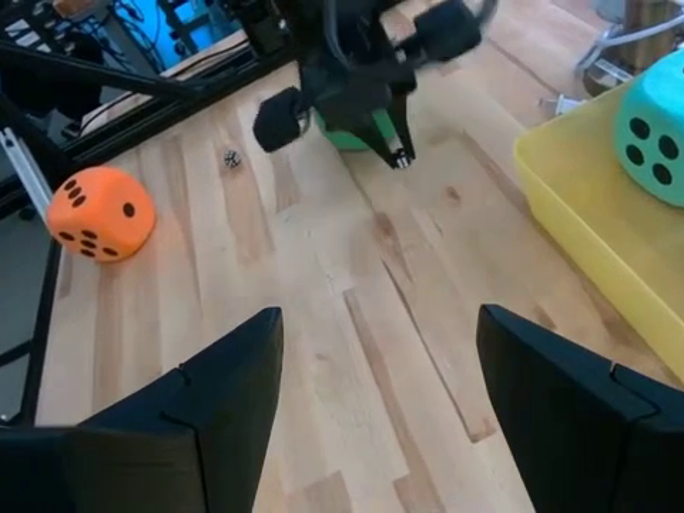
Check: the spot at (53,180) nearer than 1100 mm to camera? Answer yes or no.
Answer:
Yes.
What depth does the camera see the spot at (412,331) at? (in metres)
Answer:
0.36
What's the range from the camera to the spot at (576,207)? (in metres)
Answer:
0.36
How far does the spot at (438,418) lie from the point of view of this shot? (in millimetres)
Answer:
315
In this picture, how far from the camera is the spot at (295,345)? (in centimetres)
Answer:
39
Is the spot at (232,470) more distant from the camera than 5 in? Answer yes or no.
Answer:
No.
